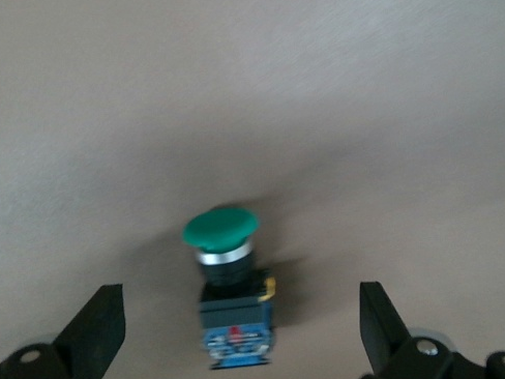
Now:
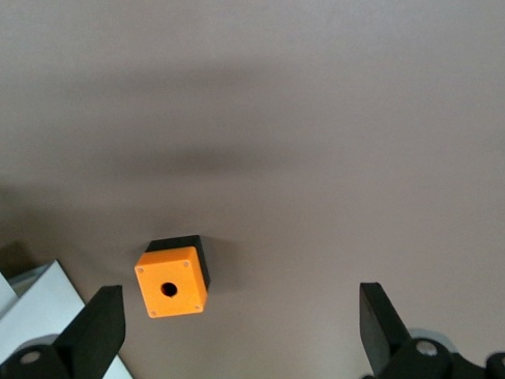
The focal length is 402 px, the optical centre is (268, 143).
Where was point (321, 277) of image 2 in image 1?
out of view
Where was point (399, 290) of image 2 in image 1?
out of view
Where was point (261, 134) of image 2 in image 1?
[457, 303]
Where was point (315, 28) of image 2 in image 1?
[495, 44]
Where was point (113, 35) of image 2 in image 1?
[87, 226]
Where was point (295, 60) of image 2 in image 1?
[477, 127]
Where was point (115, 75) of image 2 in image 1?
hidden
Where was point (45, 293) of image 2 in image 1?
out of view
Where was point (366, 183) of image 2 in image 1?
out of view
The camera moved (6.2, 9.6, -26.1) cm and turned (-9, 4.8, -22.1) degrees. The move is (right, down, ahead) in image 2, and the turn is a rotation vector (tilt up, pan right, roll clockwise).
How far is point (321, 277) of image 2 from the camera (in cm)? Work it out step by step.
Same point in image 1: out of view, so can't triangulate
Depth by eye ≈ 56.3 cm
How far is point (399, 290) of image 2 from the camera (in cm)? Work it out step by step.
Same point in image 1: out of view, so can't triangulate
Depth by eye ≈ 56.3 cm
